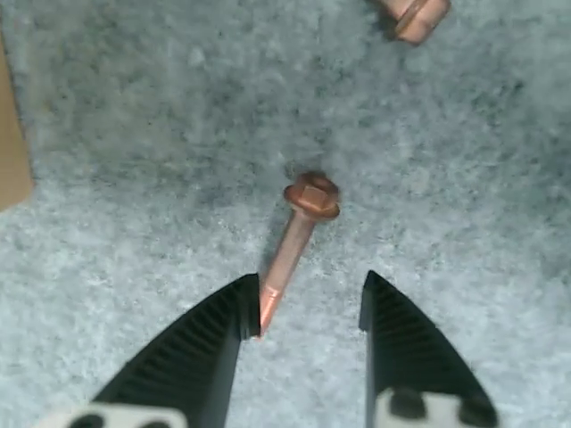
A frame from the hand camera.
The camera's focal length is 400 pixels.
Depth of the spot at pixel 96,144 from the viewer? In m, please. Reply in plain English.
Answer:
The spot at pixel 96,144 appears at a camera distance of 0.151 metres.
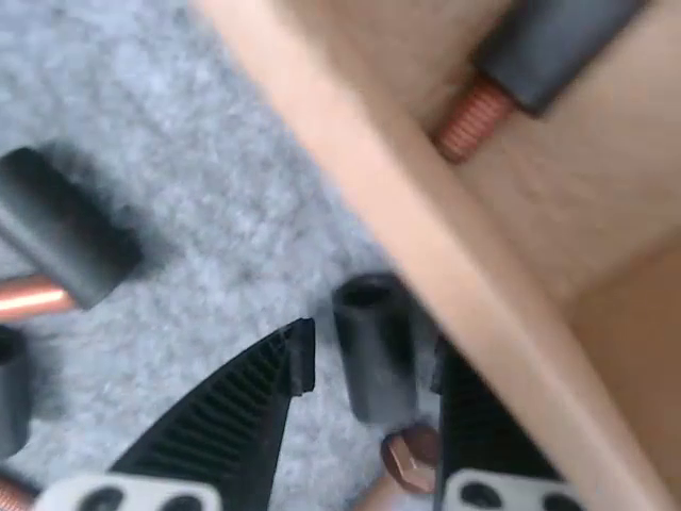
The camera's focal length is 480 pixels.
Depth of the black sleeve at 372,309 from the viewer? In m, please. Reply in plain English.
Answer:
The black sleeve at 372,309 appears at a camera distance of 0.106 metres.
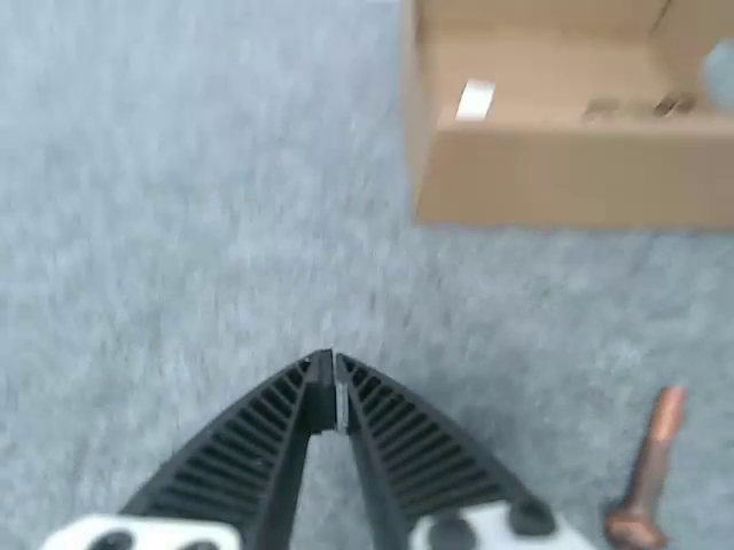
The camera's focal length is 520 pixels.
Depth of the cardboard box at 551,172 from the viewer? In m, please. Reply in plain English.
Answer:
The cardboard box at 551,172 appears at a camera distance of 0.243 metres.
